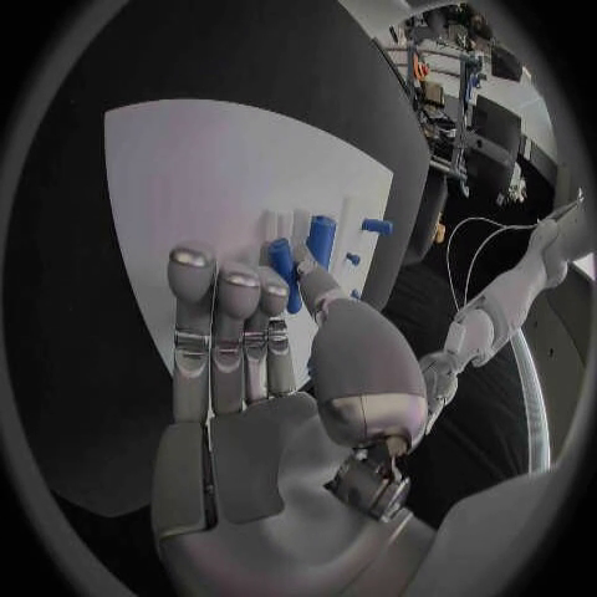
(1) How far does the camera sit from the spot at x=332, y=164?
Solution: ~0.151 meters
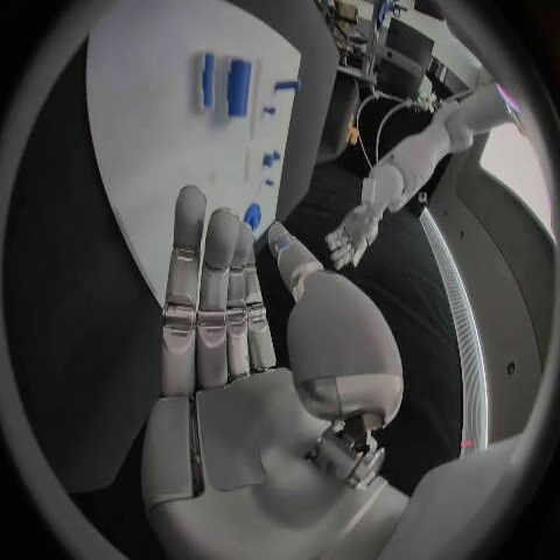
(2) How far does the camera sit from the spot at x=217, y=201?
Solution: ~0.214 meters
